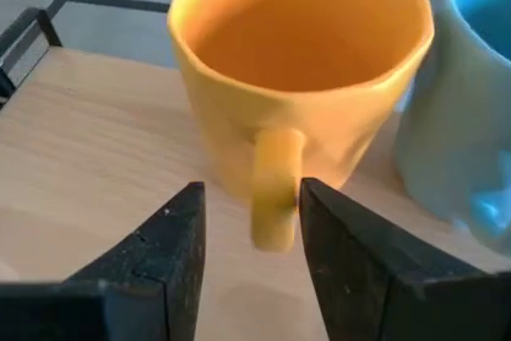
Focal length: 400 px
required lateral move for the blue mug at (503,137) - Right
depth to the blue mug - 12 cm
